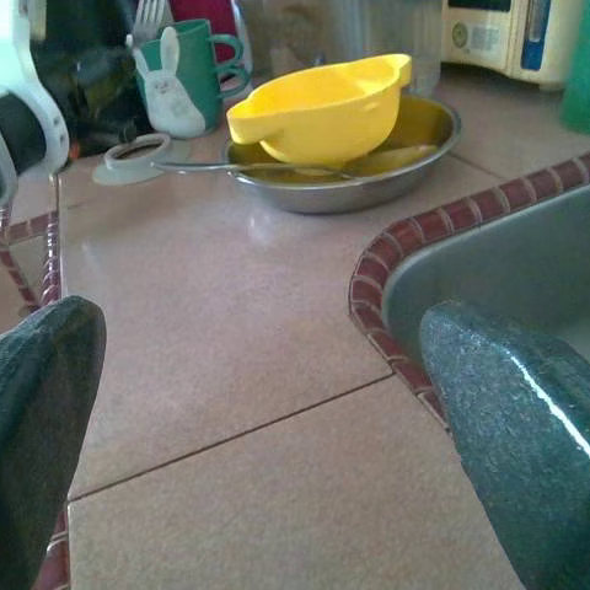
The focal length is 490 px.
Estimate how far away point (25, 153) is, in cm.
27.4
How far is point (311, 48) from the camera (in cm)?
44.6
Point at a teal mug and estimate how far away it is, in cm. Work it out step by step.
Pixel: (180, 73)
Opposite edges: (140, 90), (240, 65)
Size in the image = √((240 − 140)² + (90 − 65)²) = 103 px
Actual size ≈ 9.7 cm
Distance from the camera = focal length × actual size / size in the image = 490 × 9.7 / 103 = 46.1 cm
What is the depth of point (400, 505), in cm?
16.3
